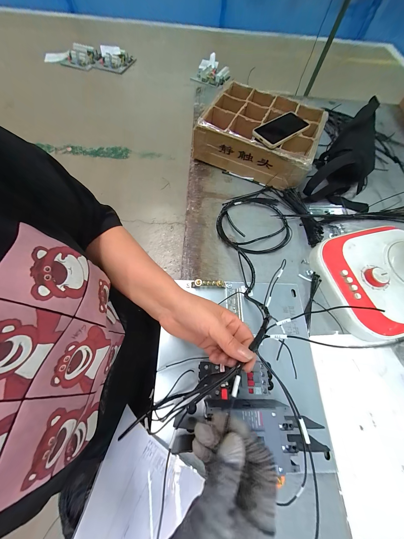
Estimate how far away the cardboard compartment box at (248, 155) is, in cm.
60.2
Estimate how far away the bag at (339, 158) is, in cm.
57.0
